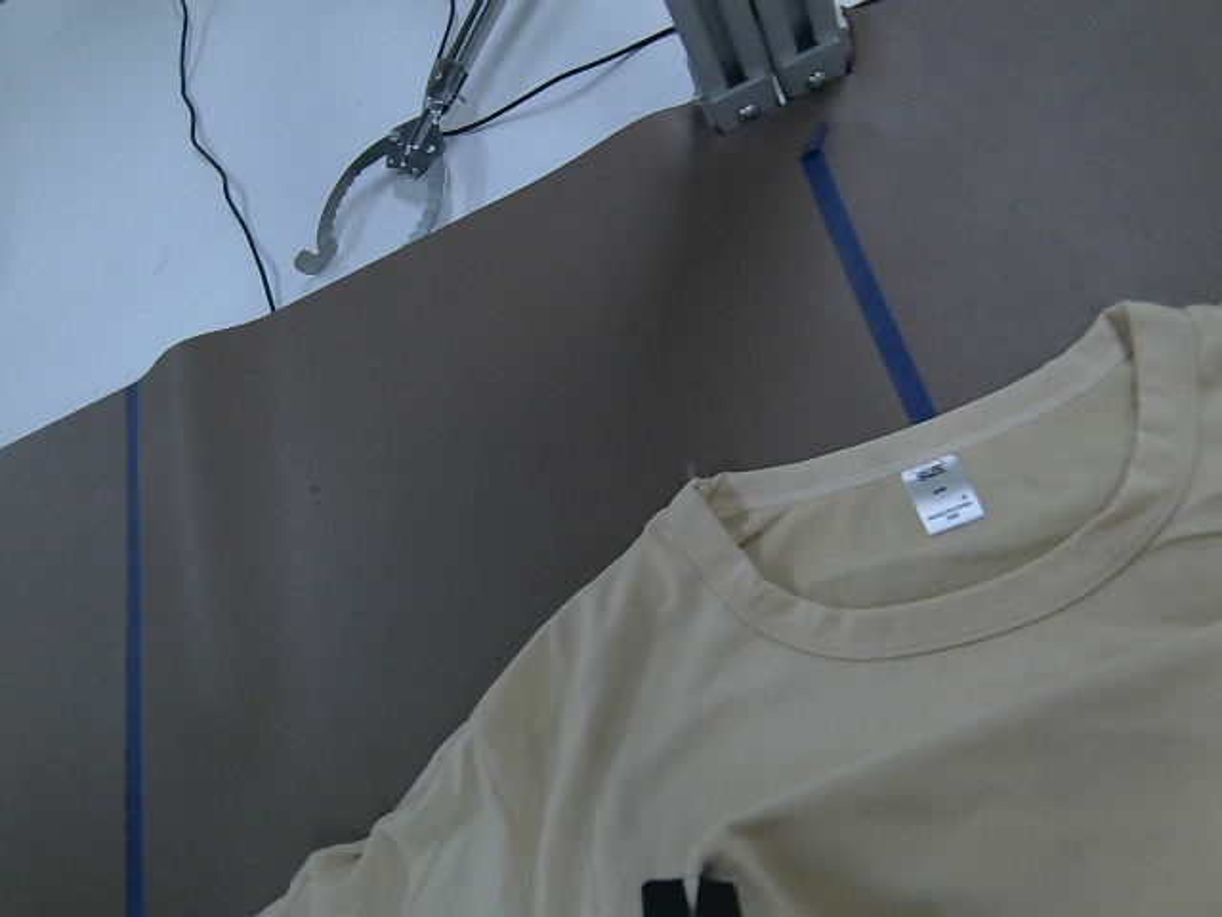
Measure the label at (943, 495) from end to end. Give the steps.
Actual size ≈ 2.6 cm
Edges: (928, 462), (958, 526)
Apparent size = √((958 - 928)² + (526 - 462)²) = 71 px
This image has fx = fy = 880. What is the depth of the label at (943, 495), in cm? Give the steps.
Distance = focal length × actual size / apparent size = 880 × 2.6 / 71 = 32.2 cm
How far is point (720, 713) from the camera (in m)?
0.328
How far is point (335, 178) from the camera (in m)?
0.668
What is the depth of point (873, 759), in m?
0.297
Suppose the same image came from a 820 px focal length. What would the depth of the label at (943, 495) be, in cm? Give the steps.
Distance = focal length × actual size / apparent size = 820 × 2.6 / 71 = 30.0 cm
